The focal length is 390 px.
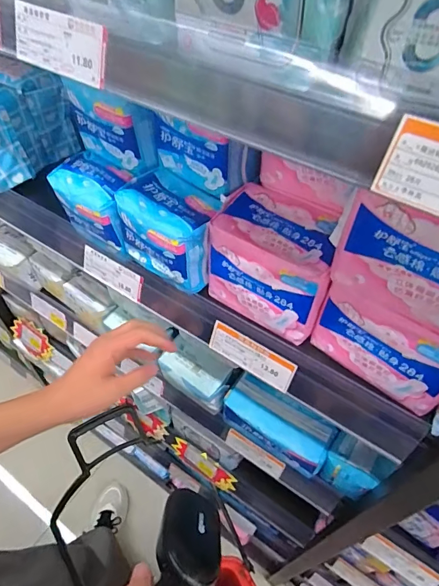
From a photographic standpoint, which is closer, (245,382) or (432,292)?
(432,292)

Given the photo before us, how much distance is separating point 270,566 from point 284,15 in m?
1.38

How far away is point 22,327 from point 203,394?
0.68 metres

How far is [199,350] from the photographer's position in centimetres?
59.8

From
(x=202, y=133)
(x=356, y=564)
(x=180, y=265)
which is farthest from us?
(x=356, y=564)

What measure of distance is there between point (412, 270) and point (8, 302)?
998 mm

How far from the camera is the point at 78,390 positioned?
416 mm

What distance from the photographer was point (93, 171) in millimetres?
422

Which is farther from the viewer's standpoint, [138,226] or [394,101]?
[138,226]

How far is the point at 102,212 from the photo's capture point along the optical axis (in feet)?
1.33

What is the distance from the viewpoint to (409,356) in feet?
1.05

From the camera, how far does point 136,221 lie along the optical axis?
384mm

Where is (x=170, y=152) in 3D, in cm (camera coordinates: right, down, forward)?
(-5.1, -14.7, 40.6)

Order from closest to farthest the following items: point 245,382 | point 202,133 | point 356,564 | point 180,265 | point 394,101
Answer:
point 394,101 → point 202,133 → point 180,265 → point 245,382 → point 356,564

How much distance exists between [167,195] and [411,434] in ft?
1.07

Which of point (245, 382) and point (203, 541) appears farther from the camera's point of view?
point (245, 382)

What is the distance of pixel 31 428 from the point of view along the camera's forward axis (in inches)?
16.13

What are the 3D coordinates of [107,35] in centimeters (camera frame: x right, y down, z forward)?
(-7.5, -17.2, 26.1)

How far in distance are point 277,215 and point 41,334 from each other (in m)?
0.83

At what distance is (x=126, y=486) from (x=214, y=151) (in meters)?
1.33

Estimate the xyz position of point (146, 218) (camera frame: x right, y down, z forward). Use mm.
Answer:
(-70, -73, 377)

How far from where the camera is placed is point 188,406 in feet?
2.14

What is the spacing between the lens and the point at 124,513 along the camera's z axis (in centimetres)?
130.5
